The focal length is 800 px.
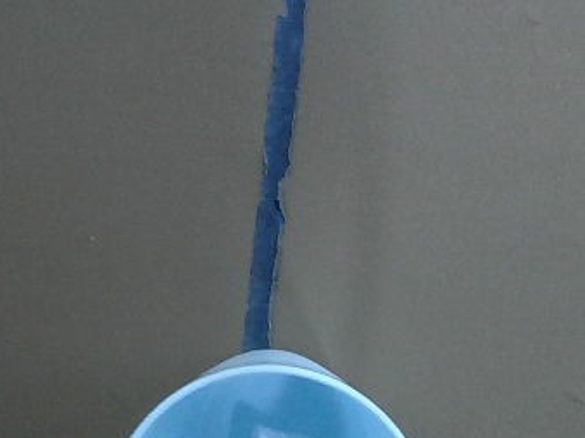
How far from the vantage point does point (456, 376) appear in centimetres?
26.6

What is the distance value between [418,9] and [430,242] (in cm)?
7.7

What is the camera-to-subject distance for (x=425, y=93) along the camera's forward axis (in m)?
0.265

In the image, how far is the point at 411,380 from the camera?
0.266 metres

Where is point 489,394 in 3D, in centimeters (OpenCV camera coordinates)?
(6.5, 5.8, 26.6)

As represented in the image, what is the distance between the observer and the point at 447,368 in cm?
26.6

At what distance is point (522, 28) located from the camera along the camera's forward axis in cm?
26.5

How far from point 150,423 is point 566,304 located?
150mm

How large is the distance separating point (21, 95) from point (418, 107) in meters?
0.131

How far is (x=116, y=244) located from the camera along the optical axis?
0.263m

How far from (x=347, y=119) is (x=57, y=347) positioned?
0.123 meters

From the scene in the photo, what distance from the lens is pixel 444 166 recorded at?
26.5cm

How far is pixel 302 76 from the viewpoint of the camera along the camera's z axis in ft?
0.867

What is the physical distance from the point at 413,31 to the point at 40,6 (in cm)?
12.3

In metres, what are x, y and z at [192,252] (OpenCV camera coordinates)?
(-0.033, 0.011, 0.264)

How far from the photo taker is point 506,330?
0.266 metres

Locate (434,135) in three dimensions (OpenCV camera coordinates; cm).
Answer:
(4.6, -2.7, 26.5)

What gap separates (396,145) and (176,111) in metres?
0.073
